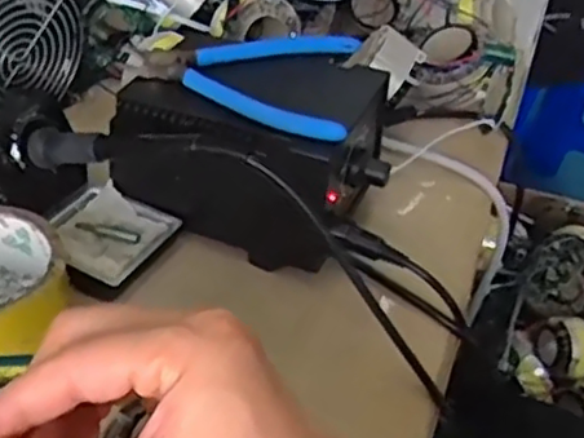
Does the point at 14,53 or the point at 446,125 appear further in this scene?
the point at 446,125

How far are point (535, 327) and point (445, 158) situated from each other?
44.9cm

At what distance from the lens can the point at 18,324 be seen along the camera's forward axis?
1.230 feet

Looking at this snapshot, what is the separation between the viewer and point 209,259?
492 millimetres

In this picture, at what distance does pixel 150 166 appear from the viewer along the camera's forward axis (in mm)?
474

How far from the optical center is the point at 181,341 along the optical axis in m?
0.26

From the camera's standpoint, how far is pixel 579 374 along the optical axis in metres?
0.92

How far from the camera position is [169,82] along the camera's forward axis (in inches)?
18.62

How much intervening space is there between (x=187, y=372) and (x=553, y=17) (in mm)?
1195

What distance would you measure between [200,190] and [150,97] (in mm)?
62

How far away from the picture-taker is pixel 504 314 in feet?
3.10

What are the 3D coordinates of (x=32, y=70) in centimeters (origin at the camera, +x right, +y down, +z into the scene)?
(-17.8, -10.2, 53.9)

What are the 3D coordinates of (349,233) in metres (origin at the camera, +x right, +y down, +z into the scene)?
(0.032, 0.008, 0.466)

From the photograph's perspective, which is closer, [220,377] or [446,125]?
[220,377]

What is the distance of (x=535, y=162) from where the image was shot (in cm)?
168.7

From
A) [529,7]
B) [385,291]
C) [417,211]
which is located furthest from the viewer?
[529,7]

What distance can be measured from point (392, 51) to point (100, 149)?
0.24m

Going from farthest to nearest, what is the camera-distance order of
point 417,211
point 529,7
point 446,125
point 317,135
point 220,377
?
point 529,7, point 446,125, point 417,211, point 317,135, point 220,377

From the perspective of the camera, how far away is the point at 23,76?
0.53 m

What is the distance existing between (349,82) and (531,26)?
0.39 m

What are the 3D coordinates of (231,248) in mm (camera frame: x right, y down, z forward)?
(-36, 18, 489)

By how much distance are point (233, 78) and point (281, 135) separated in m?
0.05

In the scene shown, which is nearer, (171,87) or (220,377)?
(220,377)
